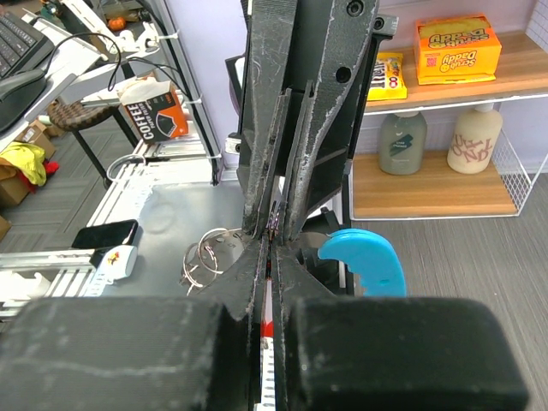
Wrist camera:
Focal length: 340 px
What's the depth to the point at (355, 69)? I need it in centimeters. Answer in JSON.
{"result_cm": 15.7}

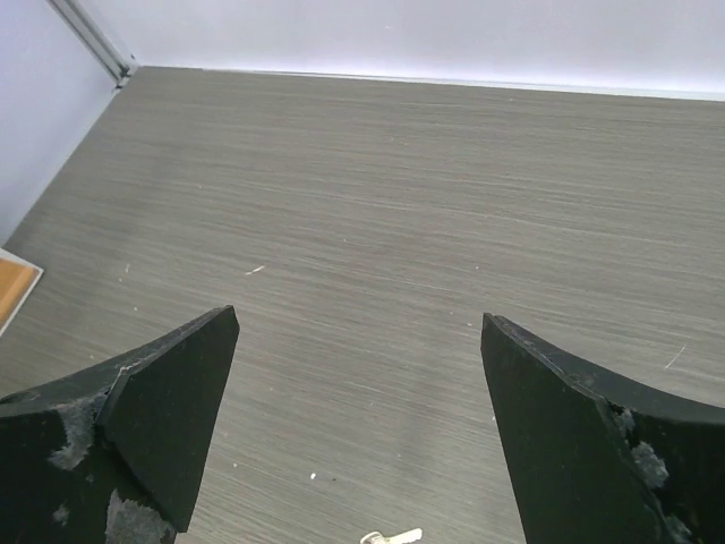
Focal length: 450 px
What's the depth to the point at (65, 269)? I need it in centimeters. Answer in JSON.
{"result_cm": 60.2}

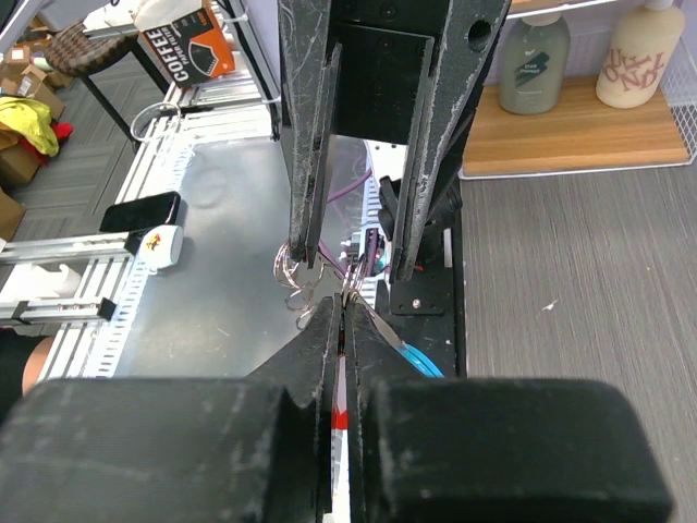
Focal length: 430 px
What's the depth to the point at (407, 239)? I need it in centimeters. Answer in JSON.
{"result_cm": 14.2}

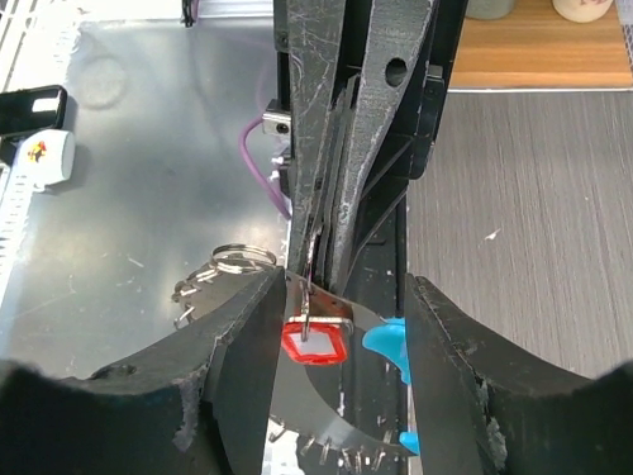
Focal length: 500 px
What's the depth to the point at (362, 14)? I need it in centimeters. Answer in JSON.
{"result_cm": 16.9}

